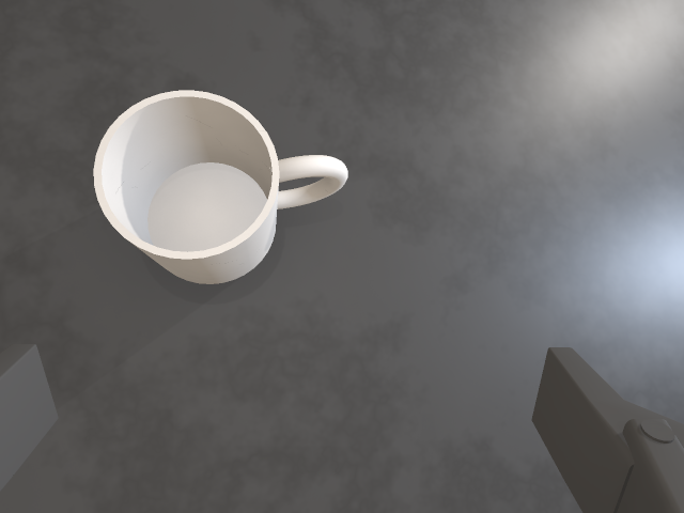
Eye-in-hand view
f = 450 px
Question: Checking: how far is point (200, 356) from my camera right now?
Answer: around 24.6 centimeters

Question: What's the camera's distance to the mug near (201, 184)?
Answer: around 26.0 centimeters

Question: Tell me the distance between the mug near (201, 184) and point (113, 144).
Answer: around 7.3 centimeters

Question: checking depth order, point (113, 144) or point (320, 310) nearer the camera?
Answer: point (113, 144)

